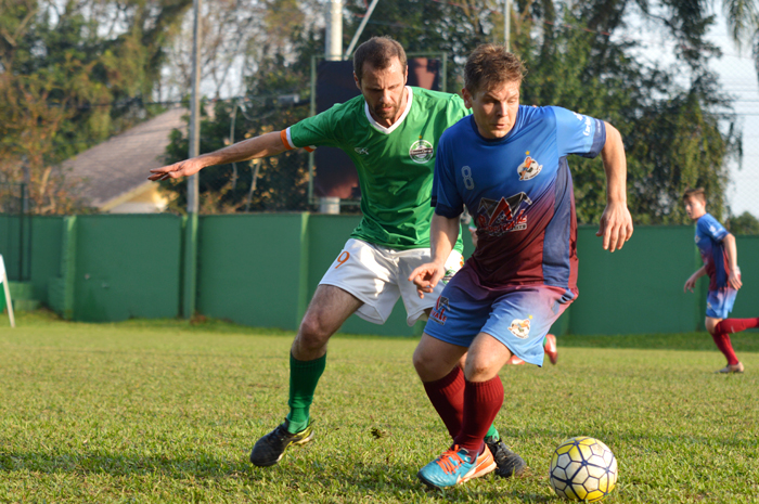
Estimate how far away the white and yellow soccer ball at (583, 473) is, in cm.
611.7
